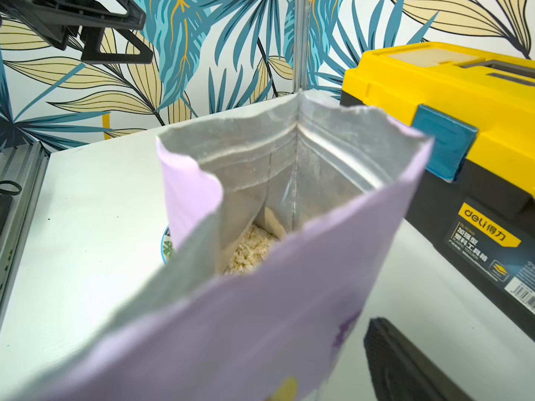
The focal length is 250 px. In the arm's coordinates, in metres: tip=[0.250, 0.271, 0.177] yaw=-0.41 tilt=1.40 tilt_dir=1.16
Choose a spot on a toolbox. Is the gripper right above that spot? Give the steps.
Toolbox: at (519, 208)
Going straight down, the gripper lands: below the image
Offset right in the image ≈ 0.213 m
Offset up in the image ≈ 0.115 m
Image right, in the arm's axes = (cos(yaw), sin(yaw)) = (cos(-0.41), sin(-0.41)) = (0.917, -0.399)
Image up, in the arm's axes = (-sin(yaw), cos(yaw)) = (0.399, 0.917)
Move = offset right × image right + offset up × image up = 0.213 × (0.917, -0.399) + 0.115 × (0.399, 0.917) = (0.241, 0.020) m
Target = tip + move = (0.250, 0.271) + (0.241, 0.020) = (0.491, 0.291) m
Length of the move = √(0.241² + 0.020²) = 0.242 m
Lined up (within 0.02 m)? 0.242 ≥ 0.02, so no
